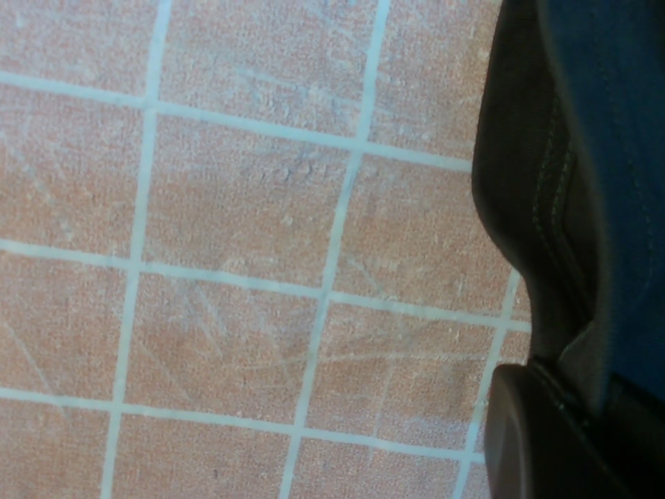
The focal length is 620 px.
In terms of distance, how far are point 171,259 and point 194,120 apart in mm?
35

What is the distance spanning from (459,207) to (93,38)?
9.6cm

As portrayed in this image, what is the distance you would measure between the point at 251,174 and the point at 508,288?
7.3 cm

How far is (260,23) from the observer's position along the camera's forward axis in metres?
0.145

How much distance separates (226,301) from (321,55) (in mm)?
65

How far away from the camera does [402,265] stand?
16.1 cm

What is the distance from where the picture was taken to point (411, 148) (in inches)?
6.09

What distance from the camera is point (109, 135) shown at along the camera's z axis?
14.8 centimetres

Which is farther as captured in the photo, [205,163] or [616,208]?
[205,163]

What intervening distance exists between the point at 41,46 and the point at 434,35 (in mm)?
91

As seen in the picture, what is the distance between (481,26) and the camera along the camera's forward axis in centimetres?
15.0

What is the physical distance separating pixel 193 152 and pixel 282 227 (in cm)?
2.8

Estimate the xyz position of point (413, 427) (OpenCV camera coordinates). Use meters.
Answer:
(0.022, 0.049, 0.172)

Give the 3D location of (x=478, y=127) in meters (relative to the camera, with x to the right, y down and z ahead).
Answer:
(0.035, -0.029, 0.152)

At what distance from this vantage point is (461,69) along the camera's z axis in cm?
15.1

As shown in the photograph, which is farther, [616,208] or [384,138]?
[384,138]

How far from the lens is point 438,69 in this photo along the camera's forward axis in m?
0.151

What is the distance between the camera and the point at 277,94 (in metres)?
0.149

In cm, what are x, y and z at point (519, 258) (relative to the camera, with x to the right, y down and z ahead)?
(4.3, 0.2, 14.7)

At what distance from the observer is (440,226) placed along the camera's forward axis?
160 millimetres

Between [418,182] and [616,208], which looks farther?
[418,182]
